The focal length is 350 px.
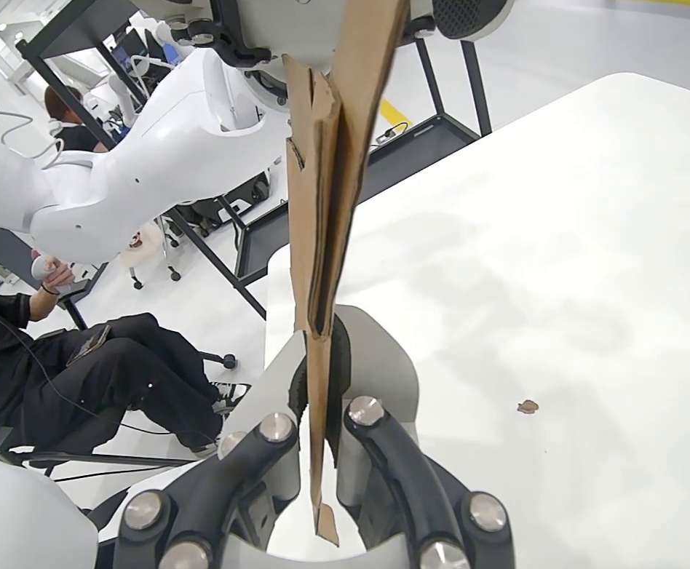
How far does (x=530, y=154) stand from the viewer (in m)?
0.47

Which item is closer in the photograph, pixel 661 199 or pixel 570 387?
pixel 570 387

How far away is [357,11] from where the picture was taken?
6.5 centimetres

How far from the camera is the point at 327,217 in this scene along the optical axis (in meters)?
0.08

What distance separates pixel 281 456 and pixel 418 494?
0.03 m

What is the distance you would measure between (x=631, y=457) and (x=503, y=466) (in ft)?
0.26

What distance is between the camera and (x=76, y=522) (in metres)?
0.36

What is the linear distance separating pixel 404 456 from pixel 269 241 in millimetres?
1040

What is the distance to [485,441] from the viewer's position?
26.0 cm

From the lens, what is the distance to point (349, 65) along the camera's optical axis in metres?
0.07

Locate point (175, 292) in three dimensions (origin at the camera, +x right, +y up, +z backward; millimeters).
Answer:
(-937, -55, -1886)

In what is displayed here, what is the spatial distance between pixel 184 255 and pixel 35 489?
2.02 m

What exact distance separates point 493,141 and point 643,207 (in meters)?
0.24

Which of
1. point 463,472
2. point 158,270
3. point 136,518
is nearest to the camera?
point 136,518

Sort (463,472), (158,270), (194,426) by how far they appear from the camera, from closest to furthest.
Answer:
1. (463,472)
2. (194,426)
3. (158,270)

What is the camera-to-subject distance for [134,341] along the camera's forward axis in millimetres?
845

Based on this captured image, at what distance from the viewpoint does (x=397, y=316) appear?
0.39m

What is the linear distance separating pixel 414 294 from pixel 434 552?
1.146 feet

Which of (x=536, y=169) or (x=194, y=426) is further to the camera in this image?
(x=194, y=426)

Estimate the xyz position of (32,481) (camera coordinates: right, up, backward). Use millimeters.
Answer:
(-337, -212, -338)

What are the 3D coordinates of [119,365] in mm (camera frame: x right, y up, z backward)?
(-541, -197, -800)

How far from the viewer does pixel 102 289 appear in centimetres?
237.2

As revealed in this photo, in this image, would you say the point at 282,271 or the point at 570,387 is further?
the point at 282,271
